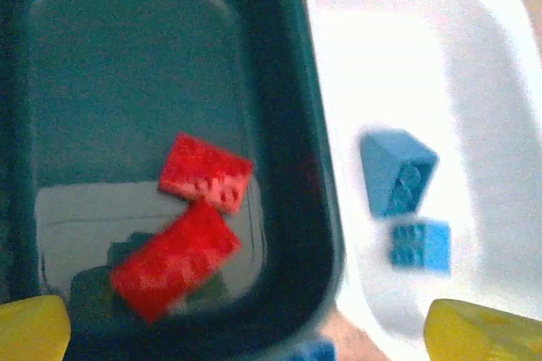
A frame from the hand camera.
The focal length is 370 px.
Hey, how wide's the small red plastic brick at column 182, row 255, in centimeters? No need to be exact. about 3 centimeters
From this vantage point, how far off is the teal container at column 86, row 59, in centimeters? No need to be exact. about 22 centimeters
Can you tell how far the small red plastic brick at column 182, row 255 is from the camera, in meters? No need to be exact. about 0.20 meters
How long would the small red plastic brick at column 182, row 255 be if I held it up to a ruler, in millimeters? about 65 millimeters
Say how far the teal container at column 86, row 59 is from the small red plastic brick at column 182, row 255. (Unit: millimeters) about 132 millimeters
